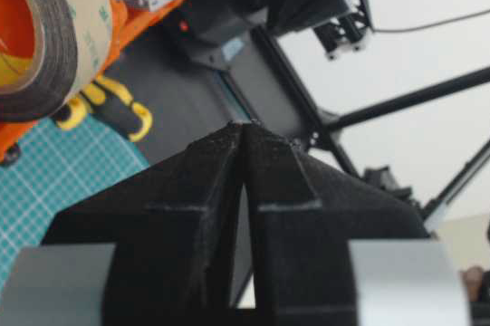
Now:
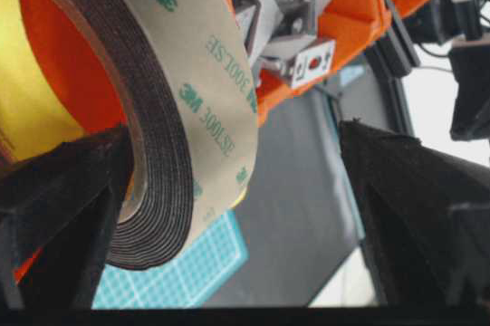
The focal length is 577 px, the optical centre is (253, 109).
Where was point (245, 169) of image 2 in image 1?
[104, 10]
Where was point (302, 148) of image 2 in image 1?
[210, 120]
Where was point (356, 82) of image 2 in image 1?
[239, 55]
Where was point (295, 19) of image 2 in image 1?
out of view
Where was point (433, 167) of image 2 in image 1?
on the gripper
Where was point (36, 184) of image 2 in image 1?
on the gripper
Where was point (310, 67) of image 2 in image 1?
out of view
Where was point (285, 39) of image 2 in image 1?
out of view
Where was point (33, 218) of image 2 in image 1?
on the gripper
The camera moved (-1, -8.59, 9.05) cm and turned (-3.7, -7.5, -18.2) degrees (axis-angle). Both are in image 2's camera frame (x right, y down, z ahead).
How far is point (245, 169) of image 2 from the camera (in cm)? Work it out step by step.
In image 1: (104, 10)
Lens distortion: small
Without the rotation = (104, 10) rotated by (3.7, 7.5, 18.2) degrees = (223, -56)
Shift in y = -56 - 169 = -225 px
Pixels from centre = -56 - 109 = -165 px
Depth = (focal length * move down - pixels from centre * move ahead) / shift = (577 * (-8.59) - (-165) * 9.05) / (-225) = (-4956.43 - (-1493.25)) / (-225) = -3463.18 / (-225) = 15.4 cm
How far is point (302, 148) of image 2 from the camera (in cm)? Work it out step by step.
In image 1: (210, 120)
Lens distortion: small
Without the rotation = (210, 120) rotated by (3.7, 7.5, 18.2) degrees = (289, 81)
Shift in y = 81 - 148 = -67 px
Pixels from centre = 81 - 109 = -28 px
Depth = (focal length * move down - pixels from centre * move ahead) / shift = (577 * (-8.59) - (-28) * 9.05) / (-67) = (-4956.43 - (-253.4)) / (-67) = -4703.03 / (-67) = 70.2 cm
